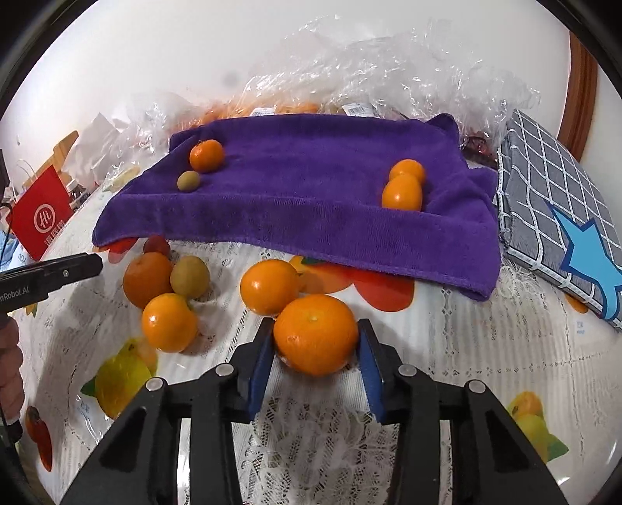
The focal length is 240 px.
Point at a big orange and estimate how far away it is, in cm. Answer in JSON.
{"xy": [316, 330], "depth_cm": 10.0}
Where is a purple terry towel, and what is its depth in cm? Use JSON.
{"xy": [299, 185], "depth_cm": 21.6}
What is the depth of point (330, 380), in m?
0.111
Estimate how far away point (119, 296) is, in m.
0.146
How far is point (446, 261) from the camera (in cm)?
12.6
